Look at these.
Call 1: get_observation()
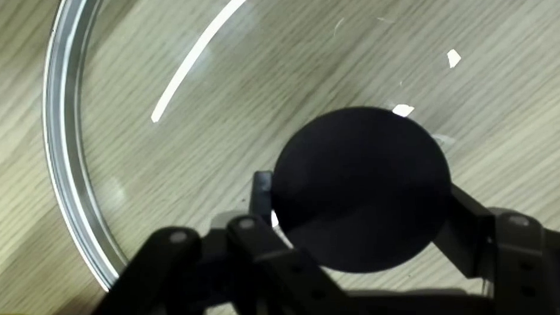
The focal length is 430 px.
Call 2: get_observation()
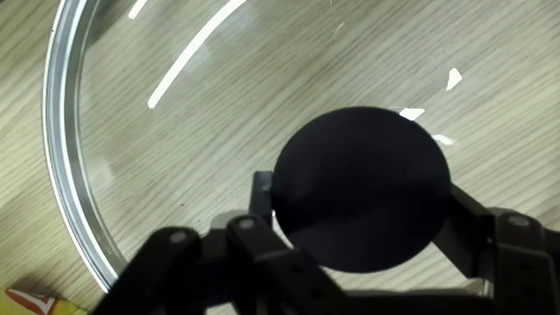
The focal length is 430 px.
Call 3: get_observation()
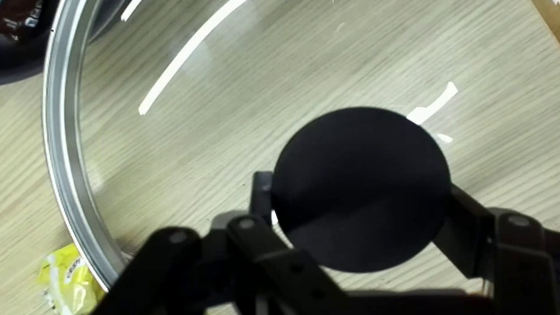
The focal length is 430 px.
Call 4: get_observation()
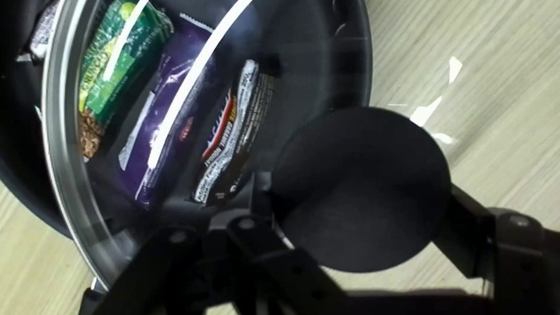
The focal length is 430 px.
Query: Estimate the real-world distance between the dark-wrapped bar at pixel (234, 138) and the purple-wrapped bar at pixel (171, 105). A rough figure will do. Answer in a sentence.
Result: Measured in 3D, the distance from the dark-wrapped bar at pixel (234, 138) to the purple-wrapped bar at pixel (171, 105) is 2 inches.
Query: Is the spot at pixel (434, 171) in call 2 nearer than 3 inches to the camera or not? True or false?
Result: False
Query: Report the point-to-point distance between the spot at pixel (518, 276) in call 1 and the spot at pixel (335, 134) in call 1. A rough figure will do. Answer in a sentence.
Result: Taking depth into account, the spot at pixel (518, 276) in call 1 and the spot at pixel (335, 134) in call 1 are 3 inches apart.
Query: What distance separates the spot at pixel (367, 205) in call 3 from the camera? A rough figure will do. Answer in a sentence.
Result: The spot at pixel (367, 205) in call 3 sits 6 inches from the camera.
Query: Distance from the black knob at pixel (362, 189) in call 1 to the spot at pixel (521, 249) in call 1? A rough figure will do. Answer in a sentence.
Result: The spot at pixel (521, 249) in call 1 and the black knob at pixel (362, 189) in call 1 are 2 inches apart.
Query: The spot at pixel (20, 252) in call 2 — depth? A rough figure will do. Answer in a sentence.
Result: The estimated depth of the spot at pixel (20, 252) in call 2 from the camera is 11 inches.
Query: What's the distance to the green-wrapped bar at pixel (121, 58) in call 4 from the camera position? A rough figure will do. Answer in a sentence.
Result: The range from the camera to the green-wrapped bar at pixel (121, 58) in call 4 is 12 inches.
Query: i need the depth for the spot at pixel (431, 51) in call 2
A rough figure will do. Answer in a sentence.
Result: Measured from the camera, the spot at pixel (431, 51) in call 2 is 9 inches away.
